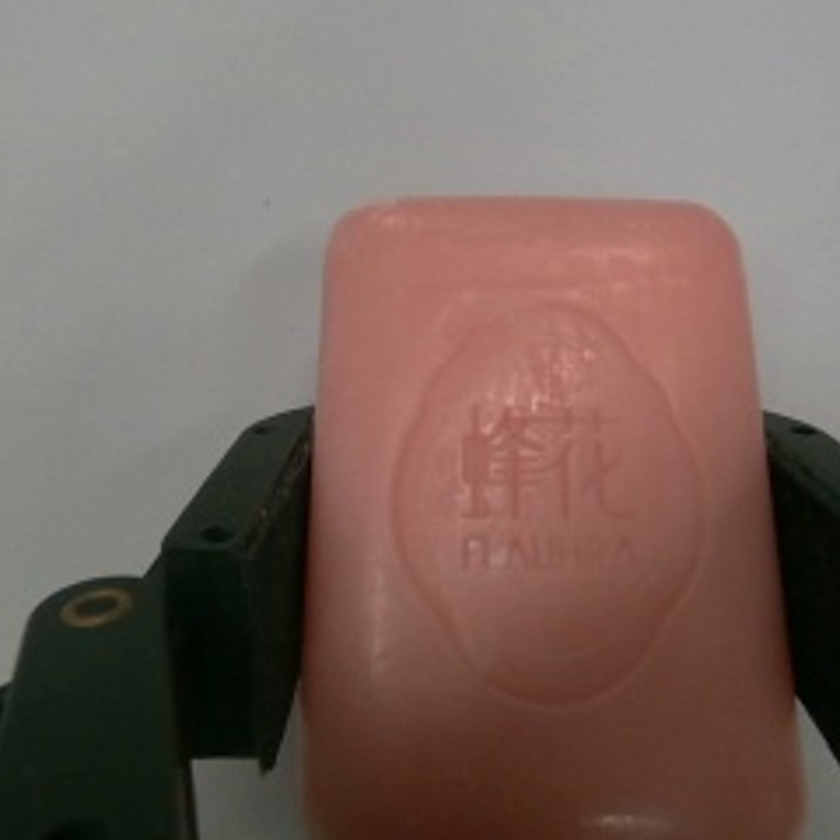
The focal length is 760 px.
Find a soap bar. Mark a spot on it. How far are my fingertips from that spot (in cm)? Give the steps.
Where the fingertips would meet: at (513, 463), depth ≈ 11.2 cm
Soap bar: at (551, 694), depth ≈ 7.4 cm
Forward = object depth - fingertip depth = 7.4 - 11.2 = -3.8 cm
Right of the fingertips ≈ 0.0 cm
Down from the fingertips ≈ 2.0 cm
Straight-line distance = √(forward² + right² + down²) = √((-3.8)² + 0.0² + 2.0²) = 4.3 cm
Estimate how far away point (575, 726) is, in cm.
7.3
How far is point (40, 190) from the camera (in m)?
0.123
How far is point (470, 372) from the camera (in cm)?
8.1
